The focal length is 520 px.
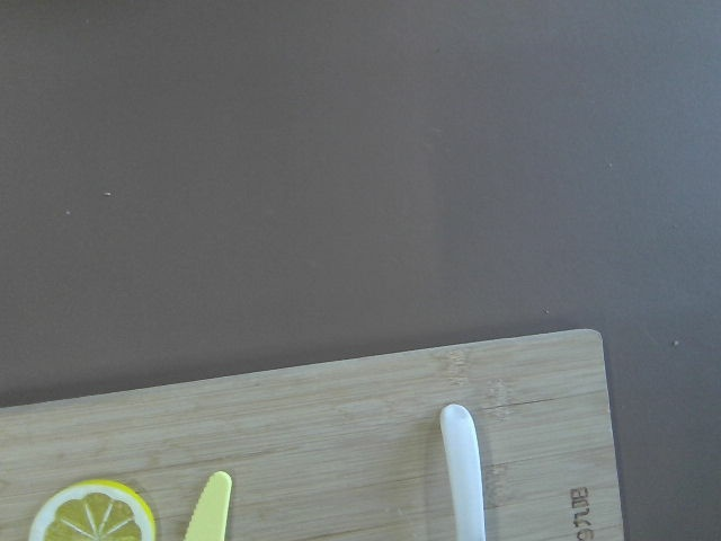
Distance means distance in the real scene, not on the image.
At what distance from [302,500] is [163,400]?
0.087 metres

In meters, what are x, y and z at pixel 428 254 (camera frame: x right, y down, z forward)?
(0.039, -0.011, 0.299)

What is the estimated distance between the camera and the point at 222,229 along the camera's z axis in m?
0.285

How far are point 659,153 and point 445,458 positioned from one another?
222 mm

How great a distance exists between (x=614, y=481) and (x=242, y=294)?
23.0cm

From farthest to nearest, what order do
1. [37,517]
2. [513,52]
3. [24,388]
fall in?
[513,52]
[24,388]
[37,517]

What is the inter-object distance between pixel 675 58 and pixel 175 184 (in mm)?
308

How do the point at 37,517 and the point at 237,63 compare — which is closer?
the point at 37,517

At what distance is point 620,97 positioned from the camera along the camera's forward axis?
0.316 m

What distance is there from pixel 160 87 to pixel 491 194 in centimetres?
19.3

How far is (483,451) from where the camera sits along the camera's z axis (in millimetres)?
282

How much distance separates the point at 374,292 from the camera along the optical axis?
29.4 cm

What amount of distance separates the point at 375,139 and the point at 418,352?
0.398 feet

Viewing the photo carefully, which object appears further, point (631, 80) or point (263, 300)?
point (631, 80)

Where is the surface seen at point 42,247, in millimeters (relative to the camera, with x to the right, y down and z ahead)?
(-167, -14, 273)

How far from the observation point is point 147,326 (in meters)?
0.278

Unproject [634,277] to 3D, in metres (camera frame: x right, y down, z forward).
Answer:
(0.164, 0.003, 0.314)

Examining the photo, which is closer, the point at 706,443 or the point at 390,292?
the point at 390,292

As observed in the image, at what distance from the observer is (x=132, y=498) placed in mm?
255

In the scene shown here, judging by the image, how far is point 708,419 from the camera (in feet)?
1.038

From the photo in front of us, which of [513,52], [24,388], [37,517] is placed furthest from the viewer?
[513,52]

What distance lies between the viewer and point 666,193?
318 mm

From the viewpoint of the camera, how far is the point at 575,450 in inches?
11.35
